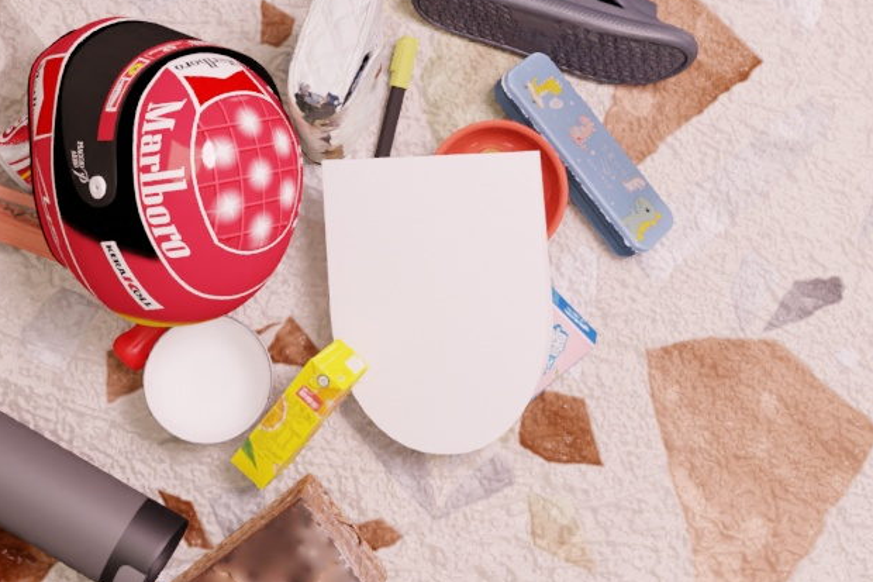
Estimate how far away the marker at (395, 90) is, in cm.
122.4
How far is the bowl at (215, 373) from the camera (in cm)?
115.6
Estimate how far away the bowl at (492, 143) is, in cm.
118.8
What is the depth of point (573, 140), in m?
1.157
